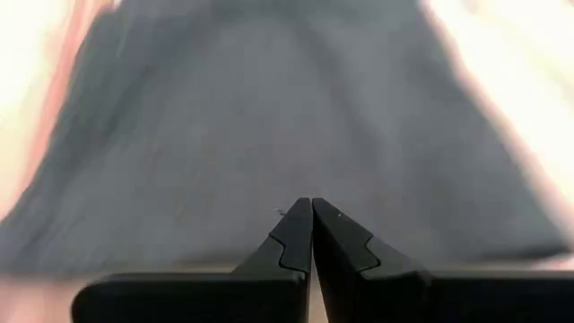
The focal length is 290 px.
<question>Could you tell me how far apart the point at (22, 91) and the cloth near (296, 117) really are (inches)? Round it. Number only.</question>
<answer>6</answer>
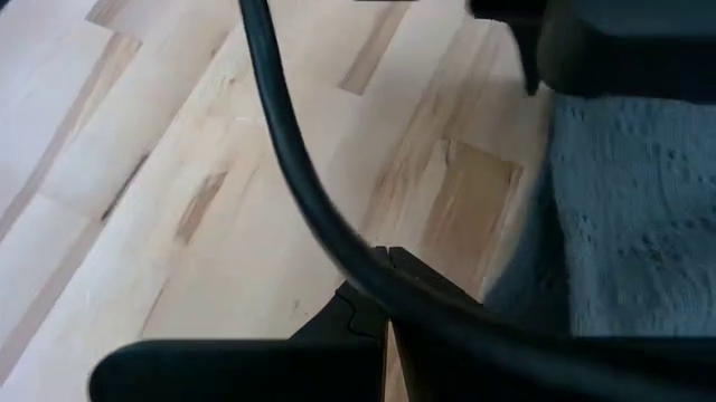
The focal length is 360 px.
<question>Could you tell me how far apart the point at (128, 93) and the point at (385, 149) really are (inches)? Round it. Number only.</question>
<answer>6</answer>
